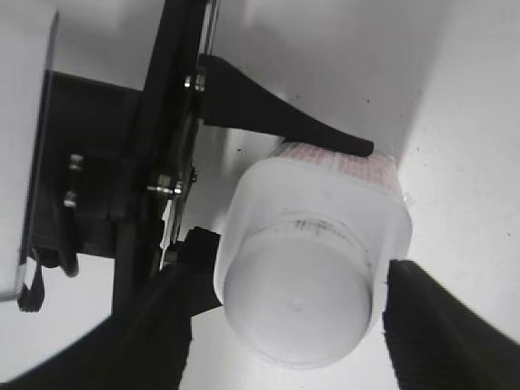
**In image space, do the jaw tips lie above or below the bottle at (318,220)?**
In the 2D image, the jaw tips are below the bottle at (318,220).

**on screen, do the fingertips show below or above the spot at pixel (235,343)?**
In the image, the fingertips are above the spot at pixel (235,343).

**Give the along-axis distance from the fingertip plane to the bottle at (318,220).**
Around 0.009 m forward.

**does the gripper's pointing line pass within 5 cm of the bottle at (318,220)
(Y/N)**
Y

